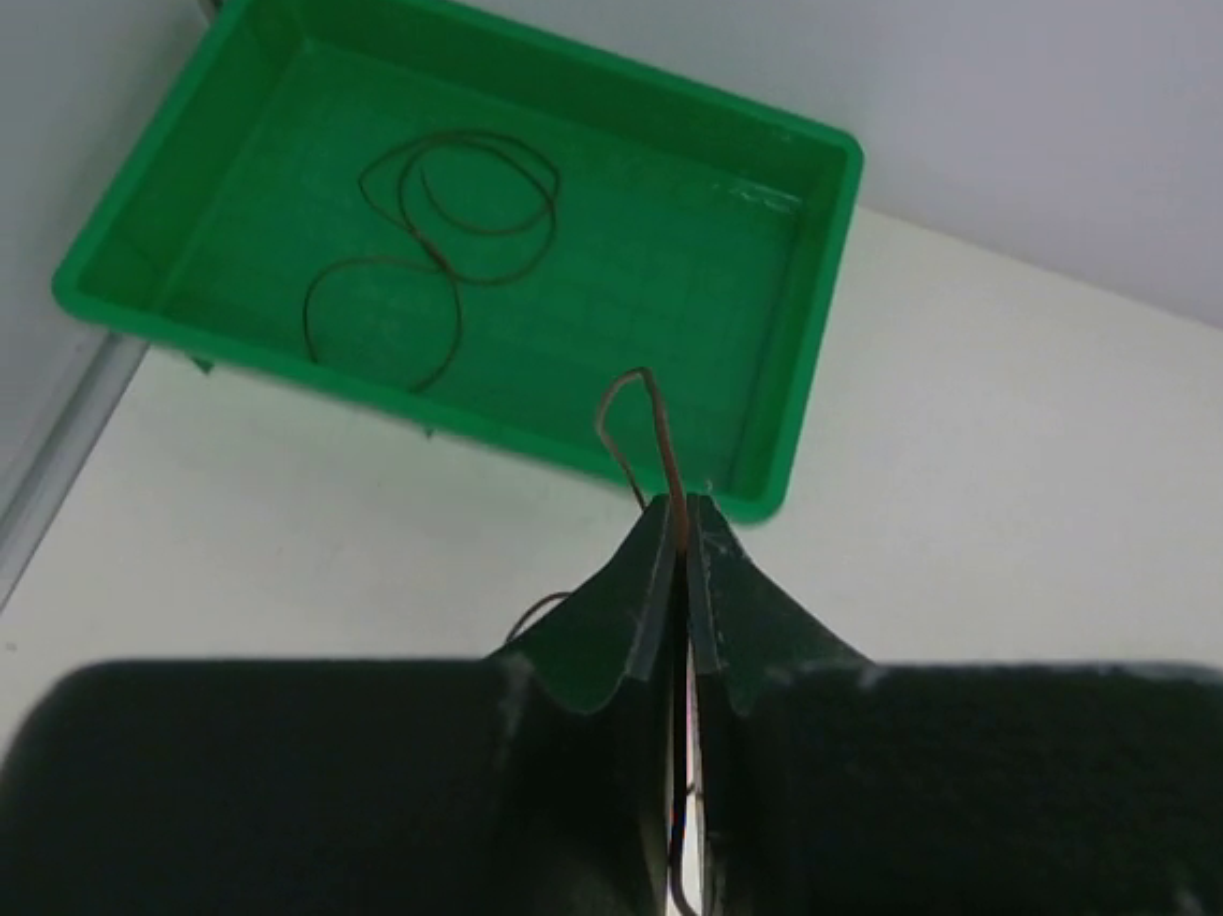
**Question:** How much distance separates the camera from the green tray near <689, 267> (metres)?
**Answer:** ~0.521 metres

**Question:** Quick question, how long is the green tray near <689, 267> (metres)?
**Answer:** ~0.371 metres

